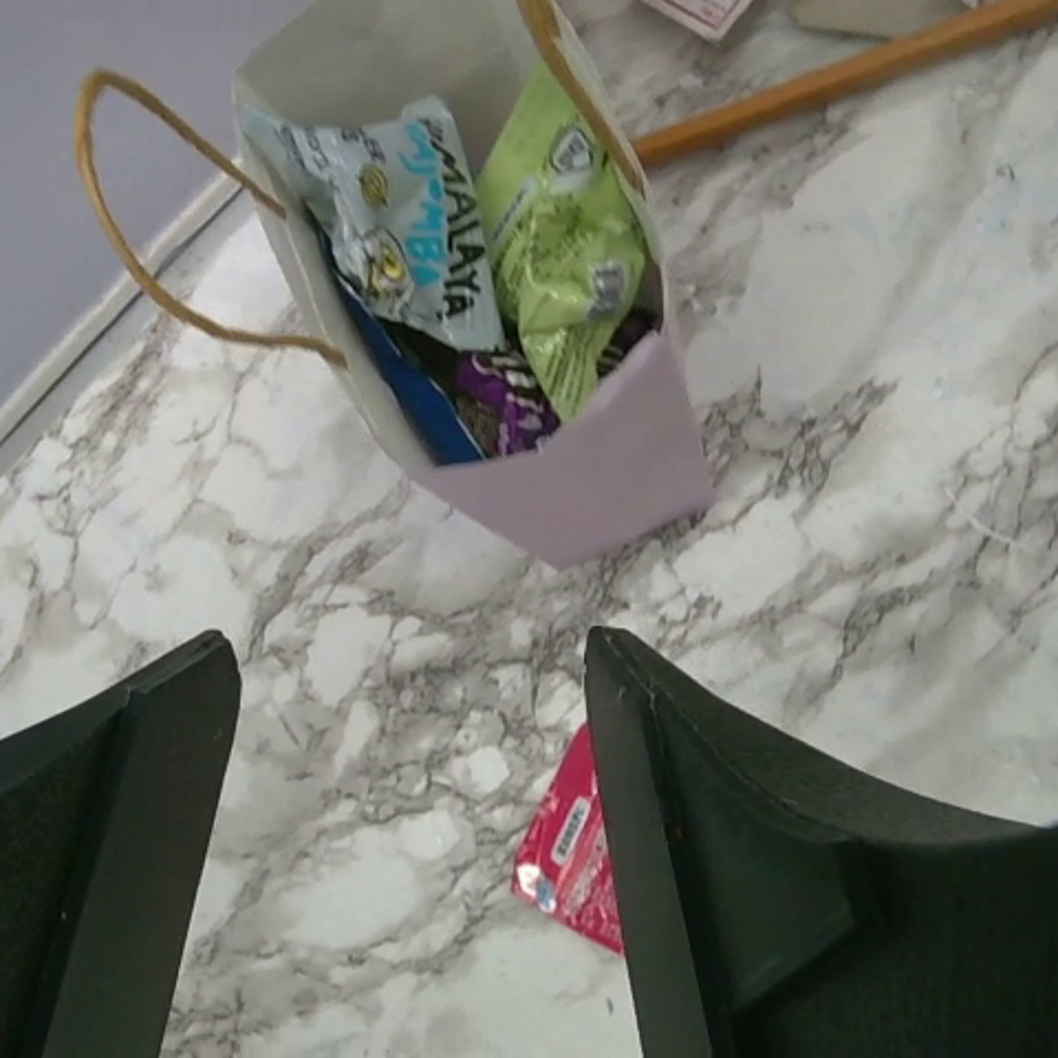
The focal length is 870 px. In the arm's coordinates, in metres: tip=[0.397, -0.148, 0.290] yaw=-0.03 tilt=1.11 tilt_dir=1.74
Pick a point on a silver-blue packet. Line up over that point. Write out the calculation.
Silver-blue packet: pixel (386, 186)
Where the gripper would land: (646, 689)
Error right in the image ≈ -0.041 m
Error up in the image ≈ 0.146 m
Image right, in the arm's axes = (cos(yaw), sin(yaw)) = (cos(-0.03), sin(-0.03)) = (1.000, -0.030)
Image up, in the arm's axes = (-sin(yaw), cos(yaw)) = (0.030, 1.000)
Move = error right × image right + error up × image up = -0.041 × (1.000, -0.030) + 0.146 × (0.030, 1.000) = (-0.037, 0.147) m
Target = tip + move = (0.397, -0.148) + (-0.037, 0.147) = (0.360, -0.001) m
Length of the move = √((-0.037)² + 0.147²) = 0.152 m
Lined up to begin with (within 0.02 m)? 0.152 ≥ 0.02, so no
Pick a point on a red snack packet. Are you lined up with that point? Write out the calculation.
Red snack packet: pixel (563, 876)
Where the gripper would land: (646, 689)
Error right in the image ≈ -0.039 m
Error up in the image ≈ -0.084 m
Image right, in the arm's axes = (cos(yaw), sin(yaw)) = (cos(-0.03), sin(-0.03)) = (1.000, -0.030)
Image up, in the arm's axes = (-sin(yaw), cos(yaw)) = (0.030, 1.000)
Move = error right × image right + error up × image up = -0.039 × (1.000, -0.030) + (-0.084) × (0.030, 1.000) = (-0.042, -0.083) m
Target = tip + move = (0.397, -0.148) + (-0.042, -0.083) = (0.355, -0.231) m
Length of the move = √((-0.042)² + (-0.083)²) = 0.093 m
Lined up (within 0.02 m)? 0.093 ≥ 0.02, so no
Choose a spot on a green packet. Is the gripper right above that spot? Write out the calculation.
Green packet: pixel (567, 247)
Where the gripper would land: (646, 689)
Error right in the image ≈ 0.007 m (as if seen from straight overhead; perspective puts the point's pixel left of the landing spot)
Error up in the image ≈ 0.130 m
Image right, in the arm's axes = (cos(yaw), sin(yaw)) = (cos(-0.03), sin(-0.03)) = (1.000, -0.030)
Image up, in the arm's axes = (-sin(yaw), cos(yaw)) = (0.030, 1.000)
Move = error right × image right + error up × image up = 0.007 × (1.000, -0.030) + 0.130 × (0.030, 1.000) = (0.011, 0.130) m
Target = tip + move = (0.397, -0.148) + (0.011, 0.130) = (0.408, -0.018) m
Length of the move = √(0.011² + 0.130²) = 0.130 m
Lined up (within 0.02 m)? 0.130 ≥ 0.02, so no
